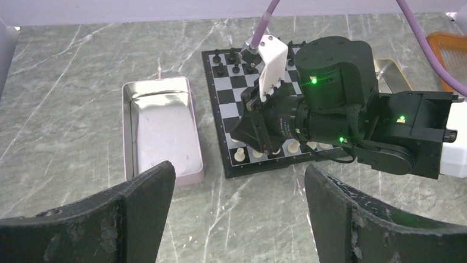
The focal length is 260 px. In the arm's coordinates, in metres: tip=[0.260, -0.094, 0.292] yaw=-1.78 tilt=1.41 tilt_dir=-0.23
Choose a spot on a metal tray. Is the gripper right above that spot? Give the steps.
Metal tray: at (159, 129)
Going straight down, the gripper lands at: (222, 238)
Error right in the picture ≈ -0.126 m
Error up in the picture ≈ 0.183 m
Picture right, in the arm's axes = (cos(yaw), sin(yaw)) = (cos(-1.78), sin(-1.78)) = (-0.208, -0.978)
Picture up, in the arm's axes = (-sin(yaw), cos(yaw)) = (0.978, -0.208)
Move = error right × picture right + error up × picture up = -0.126 × (-0.208, -0.978) + 0.183 × (0.978, -0.208) = (0.205, 0.085) m
Target = tip + move = (0.260, -0.094) + (0.205, 0.085) = (0.465, -0.009) m
Length of the move = √(0.205² + 0.085²) = 0.222 m
Lined up (within 0.02 m)? 0.222 ≥ 0.02, so no
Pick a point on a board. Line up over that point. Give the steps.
Board: at (230, 83)
Going straight down, the gripper lands at: (222, 238)
Error right in the picture ≈ -0.003 m
Error up in the picture ≈ 0.290 m
Picture right, in the arm's axes = (cos(yaw), sin(yaw)) = (cos(-1.78), sin(-1.78)) = (-0.208, -0.978)
Picture up, in the arm's axes = (-sin(yaw), cos(yaw)) = (0.978, -0.208)
Move = error right × picture right + error up × picture up = -0.003 × (-0.208, -0.978) + 0.290 × (0.978, -0.208) = (0.284, -0.057) m
Target = tip + move = (0.260, -0.094) + (0.284, -0.057) = (0.544, -0.151) m
Length of the move = √(0.284² + (-0.057)²) = 0.290 m
Lined up before the move (within 0.02 m)? 0.290 ≥ 0.02, so no
